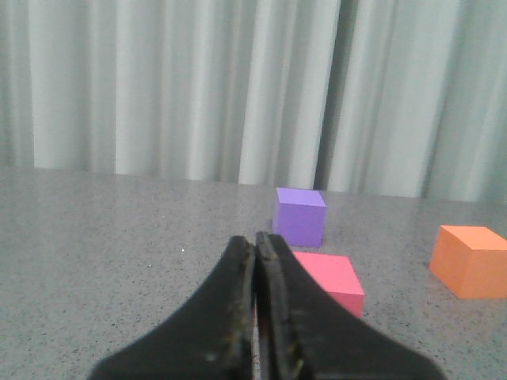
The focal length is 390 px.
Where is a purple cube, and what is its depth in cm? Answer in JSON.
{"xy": [299, 210], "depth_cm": 49.8}
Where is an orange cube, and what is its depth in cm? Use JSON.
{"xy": [469, 260], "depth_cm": 42.2}
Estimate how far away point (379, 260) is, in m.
0.500
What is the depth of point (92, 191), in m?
0.625
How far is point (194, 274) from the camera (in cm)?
42.8
